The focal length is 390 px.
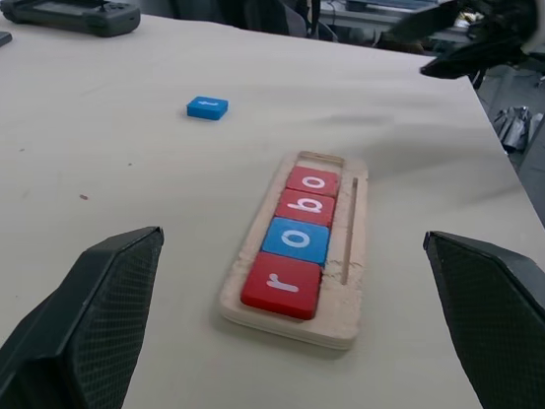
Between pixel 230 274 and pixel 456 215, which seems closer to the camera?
pixel 230 274

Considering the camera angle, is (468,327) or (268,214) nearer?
(468,327)

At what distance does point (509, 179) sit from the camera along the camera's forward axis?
11.45 inches

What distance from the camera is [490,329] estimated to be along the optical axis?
7.3 cm

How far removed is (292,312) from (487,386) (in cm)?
8.7

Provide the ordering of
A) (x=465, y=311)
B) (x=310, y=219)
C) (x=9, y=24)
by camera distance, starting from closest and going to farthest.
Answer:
1. (x=465, y=311)
2. (x=310, y=219)
3. (x=9, y=24)

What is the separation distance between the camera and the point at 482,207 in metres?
0.25

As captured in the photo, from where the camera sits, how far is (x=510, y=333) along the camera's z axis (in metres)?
0.07

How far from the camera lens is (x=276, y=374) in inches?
5.48

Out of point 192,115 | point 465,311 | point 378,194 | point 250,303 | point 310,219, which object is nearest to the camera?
point 465,311

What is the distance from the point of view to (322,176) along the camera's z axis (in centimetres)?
24.6

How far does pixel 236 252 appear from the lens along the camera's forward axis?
0.634 ft

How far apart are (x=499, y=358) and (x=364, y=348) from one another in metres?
0.09

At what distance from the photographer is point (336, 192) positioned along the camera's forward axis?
0.788 ft

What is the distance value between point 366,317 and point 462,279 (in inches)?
3.37

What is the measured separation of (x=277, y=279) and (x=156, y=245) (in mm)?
77

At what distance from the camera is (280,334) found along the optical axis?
0.15 metres

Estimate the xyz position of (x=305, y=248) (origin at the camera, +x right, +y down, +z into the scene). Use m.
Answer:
(0.015, 0.021, 0.183)

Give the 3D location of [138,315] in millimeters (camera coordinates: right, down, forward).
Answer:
(-29, 24, 83)

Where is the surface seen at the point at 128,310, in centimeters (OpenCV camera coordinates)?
(-2.9, 2.1, 7.7)

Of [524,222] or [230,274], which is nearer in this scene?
[230,274]
